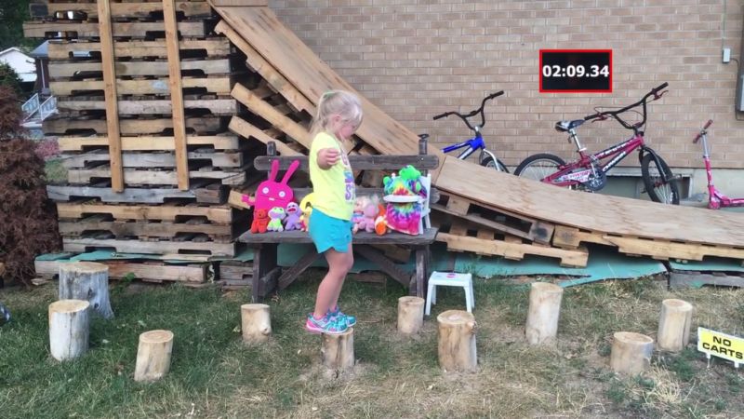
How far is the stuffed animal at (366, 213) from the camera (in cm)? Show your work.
Edges: (373, 195), (367, 232)
True size ≈ 28.9 cm
Apparent size = √((373 − 367)² + (232 − 195)²) = 37 px
Focal length ≈ 700 px
Depth = focal length × true size / apparent size = 700 × 28.9 / 37 = 546.8 cm
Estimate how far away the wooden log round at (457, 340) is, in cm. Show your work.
Edges: (456, 309), (458, 371)
True size ≈ 39.3 cm
Apparent size = √((458 − 456)² + (371 − 309)²) = 62 px
Depth = focal length × true size / apparent size = 700 × 39.3 / 62 = 443.7 cm
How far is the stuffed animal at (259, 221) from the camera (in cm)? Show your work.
Edges: (260, 208), (260, 233)
True size ≈ 19.4 cm
Apparent size = 233 − 208 = 25 px
Depth = focal length × true size / apparent size = 700 × 19.4 / 25 = 543.2 cm
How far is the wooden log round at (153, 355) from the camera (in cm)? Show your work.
Edges: (157, 329), (150, 381)
True size ≈ 32.7 cm
Apparent size = √((157 − 150)² + (381 − 329)²) = 52 px
Depth = focal length × true size / apparent size = 700 × 32.7 / 52 = 440.2 cm
